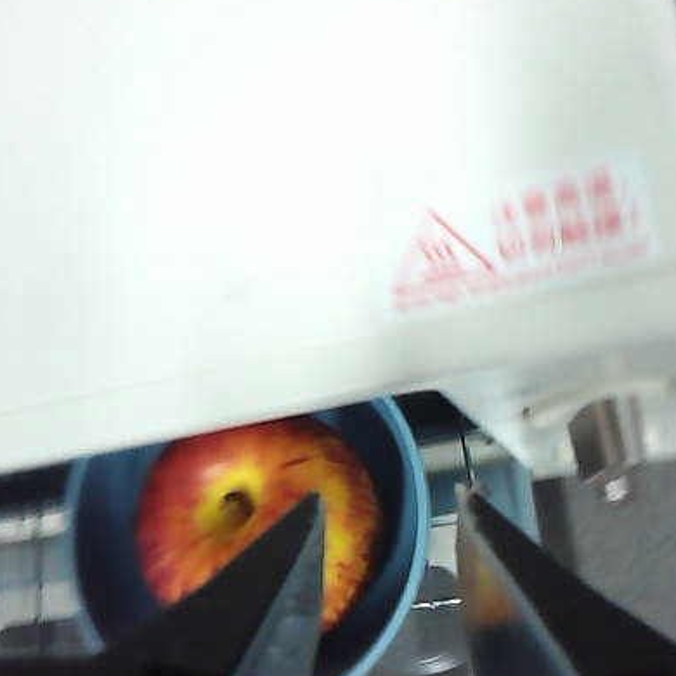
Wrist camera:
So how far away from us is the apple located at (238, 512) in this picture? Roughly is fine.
23 cm.
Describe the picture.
Dark gripper jaws point towards a red and yellow apple in a blue bowl, partly covered by a white appliance-like surface with a red warning label.
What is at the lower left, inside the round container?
A red and yellow apple
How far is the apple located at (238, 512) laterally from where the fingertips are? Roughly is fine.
5 cm to the left.
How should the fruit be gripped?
Close the jaws gently around its sides so it doesn't get bruised.
